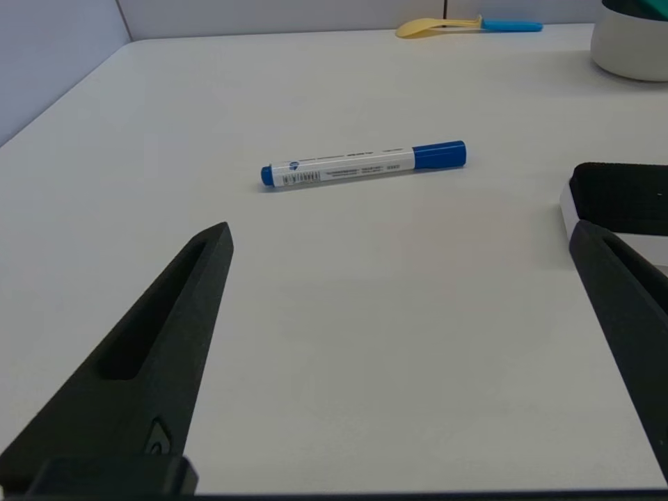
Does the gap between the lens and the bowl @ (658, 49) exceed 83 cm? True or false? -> false
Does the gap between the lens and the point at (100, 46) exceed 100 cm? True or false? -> false
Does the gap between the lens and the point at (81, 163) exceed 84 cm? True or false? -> false
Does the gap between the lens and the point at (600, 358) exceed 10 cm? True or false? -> true
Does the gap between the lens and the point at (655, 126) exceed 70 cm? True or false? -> false
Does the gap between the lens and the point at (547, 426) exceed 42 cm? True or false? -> false
